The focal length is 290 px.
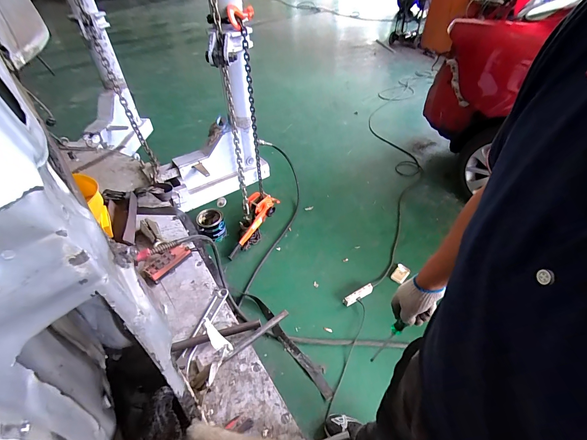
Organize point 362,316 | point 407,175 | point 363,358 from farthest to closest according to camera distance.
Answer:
point 407,175, point 362,316, point 363,358

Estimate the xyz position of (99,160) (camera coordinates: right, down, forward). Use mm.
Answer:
(-1016, -310, 1508)

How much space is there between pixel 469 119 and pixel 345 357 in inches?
64.99

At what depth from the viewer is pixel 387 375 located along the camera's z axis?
122.5 cm

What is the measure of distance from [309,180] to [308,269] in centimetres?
84.3

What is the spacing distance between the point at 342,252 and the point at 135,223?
3.615ft

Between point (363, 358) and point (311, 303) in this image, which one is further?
point (311, 303)

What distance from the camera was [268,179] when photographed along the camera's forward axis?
204.7cm

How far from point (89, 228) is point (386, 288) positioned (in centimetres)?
152.9

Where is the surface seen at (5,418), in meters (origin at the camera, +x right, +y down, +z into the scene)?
(-0.165, 0.114, 0.165)

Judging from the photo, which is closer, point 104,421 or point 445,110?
point 104,421

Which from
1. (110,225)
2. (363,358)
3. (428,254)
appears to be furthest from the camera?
(428,254)

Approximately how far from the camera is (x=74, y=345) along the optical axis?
27.2 centimetres

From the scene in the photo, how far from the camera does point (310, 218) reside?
1944 millimetres

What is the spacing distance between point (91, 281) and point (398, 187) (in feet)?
7.174

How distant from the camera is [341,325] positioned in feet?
4.629

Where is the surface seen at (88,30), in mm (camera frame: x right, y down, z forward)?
(-1091, -1012, 1534)

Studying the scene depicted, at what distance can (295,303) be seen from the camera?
148.4 centimetres

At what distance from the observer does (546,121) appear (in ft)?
0.753

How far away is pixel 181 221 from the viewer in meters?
1.251

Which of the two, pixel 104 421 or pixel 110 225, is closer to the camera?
pixel 104 421

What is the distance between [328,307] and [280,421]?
782 mm

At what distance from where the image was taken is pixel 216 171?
62.07 inches
